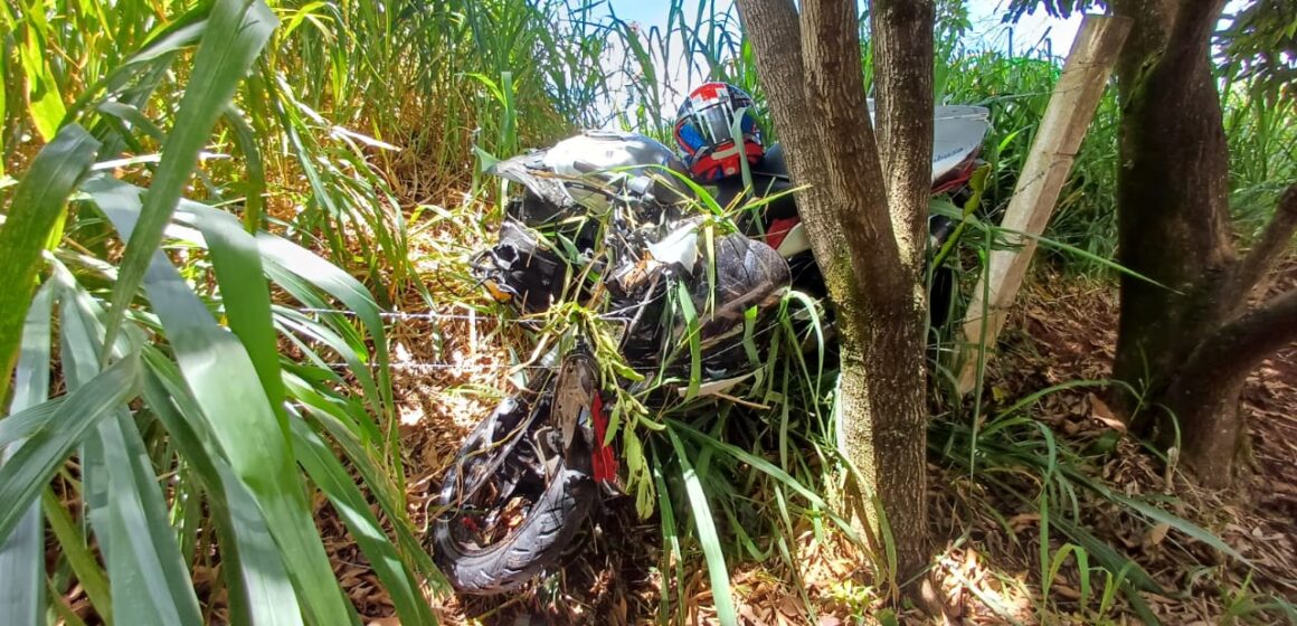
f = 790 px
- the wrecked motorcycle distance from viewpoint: 1.63 m
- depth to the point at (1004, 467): 1.92 m
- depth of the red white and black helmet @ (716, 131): 2.05 m
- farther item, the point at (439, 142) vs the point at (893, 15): the point at (439, 142)
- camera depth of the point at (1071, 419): 2.13 m
